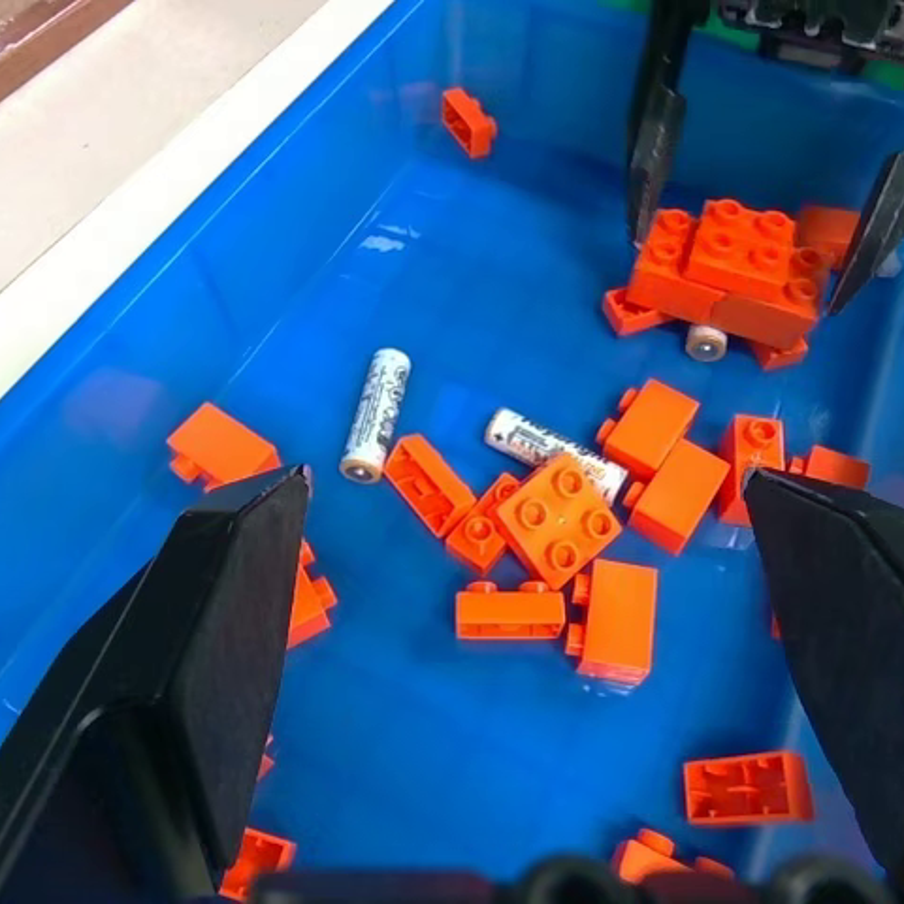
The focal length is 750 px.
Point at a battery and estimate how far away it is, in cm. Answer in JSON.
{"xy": [366, 451], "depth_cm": 23.2}
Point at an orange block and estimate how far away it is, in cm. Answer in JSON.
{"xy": [420, 475], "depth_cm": 23.6}
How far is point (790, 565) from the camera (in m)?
0.089
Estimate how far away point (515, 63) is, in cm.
30.1
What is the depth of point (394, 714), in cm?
20.5
